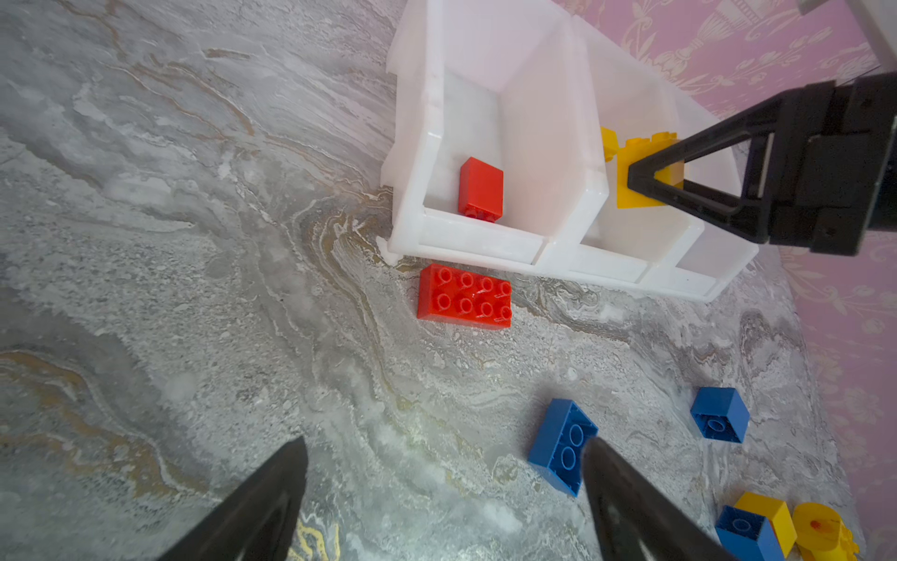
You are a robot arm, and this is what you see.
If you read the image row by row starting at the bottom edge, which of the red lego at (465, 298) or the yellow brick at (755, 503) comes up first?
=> The yellow brick.
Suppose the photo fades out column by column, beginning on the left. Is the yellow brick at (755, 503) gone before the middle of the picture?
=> No.
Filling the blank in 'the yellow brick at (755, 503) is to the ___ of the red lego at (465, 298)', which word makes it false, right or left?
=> Left.
